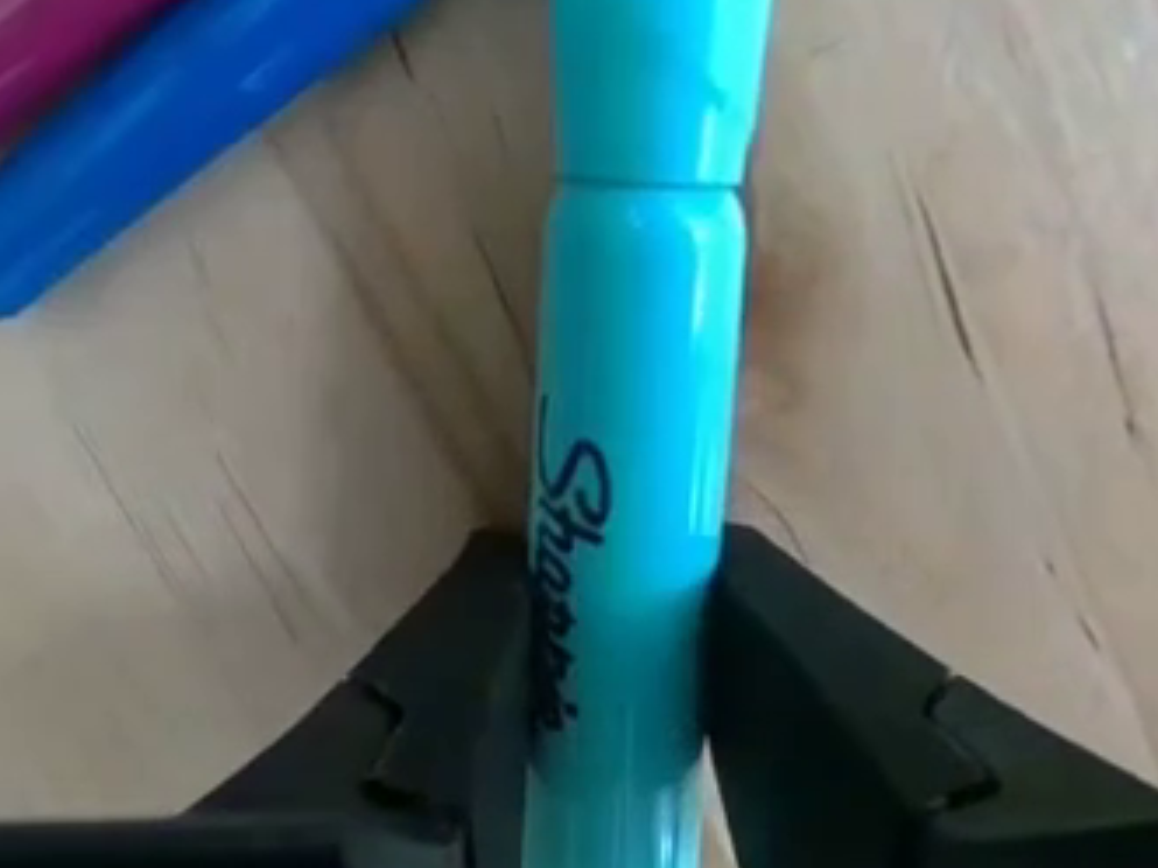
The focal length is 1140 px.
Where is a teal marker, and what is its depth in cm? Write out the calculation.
Location: (641, 278)
Edges: (542, 405), (734, 412)
Apparent size = √((734 − 542)² + (412 − 405)²) = 192 px
Actual size ≈ 1.4 cm
Depth = focal length × actual size / apparent size = 1140 × 1.4 / 192 = 8.3 cm
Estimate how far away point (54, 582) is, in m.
0.102
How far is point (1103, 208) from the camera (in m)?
0.096
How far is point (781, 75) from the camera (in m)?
0.093
